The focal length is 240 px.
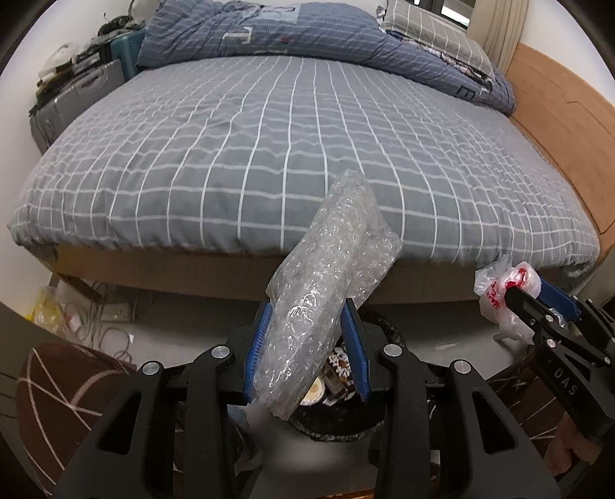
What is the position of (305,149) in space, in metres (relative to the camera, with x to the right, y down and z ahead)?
(-0.001, -0.140, 0.302)

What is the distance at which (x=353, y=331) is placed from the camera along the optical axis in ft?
0.301

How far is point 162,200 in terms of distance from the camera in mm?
250

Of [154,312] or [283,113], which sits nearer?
[283,113]

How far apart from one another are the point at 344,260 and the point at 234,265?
0.258m

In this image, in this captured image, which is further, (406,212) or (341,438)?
(341,438)

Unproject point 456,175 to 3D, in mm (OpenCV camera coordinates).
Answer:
(254, -130, 324)

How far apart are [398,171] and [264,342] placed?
0.956 ft

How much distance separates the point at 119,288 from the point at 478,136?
1275mm

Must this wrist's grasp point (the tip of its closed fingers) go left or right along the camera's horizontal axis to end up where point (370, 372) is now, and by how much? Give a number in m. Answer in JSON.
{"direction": "right", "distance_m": 0.022}

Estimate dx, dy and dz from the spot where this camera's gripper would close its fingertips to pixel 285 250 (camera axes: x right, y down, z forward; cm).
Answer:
(-2.2, -3.7, 13.8)

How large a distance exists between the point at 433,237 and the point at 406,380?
0.260m

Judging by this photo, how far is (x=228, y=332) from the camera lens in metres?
0.655

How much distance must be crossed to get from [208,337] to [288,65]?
95.0 cm

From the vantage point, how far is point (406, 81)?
29.46 inches

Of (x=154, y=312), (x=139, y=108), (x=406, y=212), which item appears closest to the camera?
(x=406, y=212)

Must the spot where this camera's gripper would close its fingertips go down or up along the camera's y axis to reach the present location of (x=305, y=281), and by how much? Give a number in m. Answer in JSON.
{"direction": "up", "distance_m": 0.022}

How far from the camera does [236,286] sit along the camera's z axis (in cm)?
40.3

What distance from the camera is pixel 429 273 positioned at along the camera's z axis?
0.367 m

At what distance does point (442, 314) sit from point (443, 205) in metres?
0.630

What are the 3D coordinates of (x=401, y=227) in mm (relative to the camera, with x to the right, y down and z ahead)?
(117, -30, 271)

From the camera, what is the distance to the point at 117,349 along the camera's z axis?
0.559 metres

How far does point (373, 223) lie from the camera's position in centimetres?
13.9

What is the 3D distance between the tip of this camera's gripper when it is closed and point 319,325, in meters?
0.030

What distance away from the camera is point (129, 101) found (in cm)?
42.9

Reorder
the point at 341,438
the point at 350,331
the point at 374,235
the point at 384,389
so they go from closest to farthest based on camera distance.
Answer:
the point at 384,389 < the point at 350,331 < the point at 374,235 < the point at 341,438

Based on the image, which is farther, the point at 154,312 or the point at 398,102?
the point at 154,312
